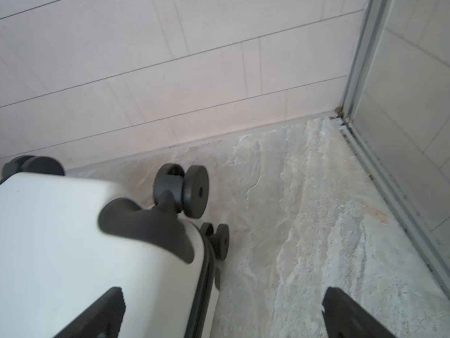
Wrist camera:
tool tip to the black caster wheel at (196, 181) along axis - 5.4 in
the black caster wheel at (196, 181) horizontal side vs hand - left
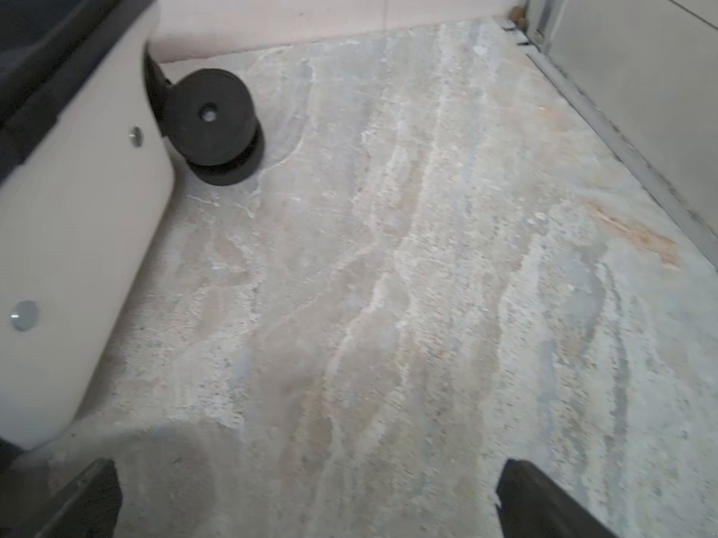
tool tip to the black caster wheel at (209, 123) along axis - 7.1 in
the black caster wheel at (209, 123) horizontal side vs hand - left
